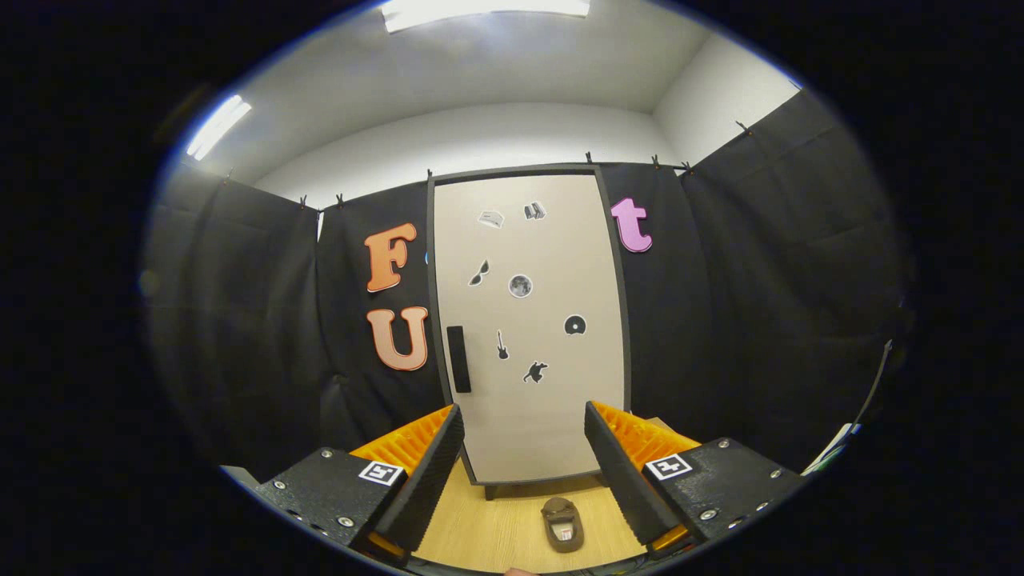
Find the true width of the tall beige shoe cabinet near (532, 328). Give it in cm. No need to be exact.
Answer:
Roughly 35 cm
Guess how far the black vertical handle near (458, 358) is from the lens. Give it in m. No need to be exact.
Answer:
Roughly 0.45 m
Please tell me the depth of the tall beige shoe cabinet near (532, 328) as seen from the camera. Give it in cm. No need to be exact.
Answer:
Roughly 47 cm
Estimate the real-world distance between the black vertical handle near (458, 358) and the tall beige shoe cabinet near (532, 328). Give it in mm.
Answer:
Roughly 148 mm
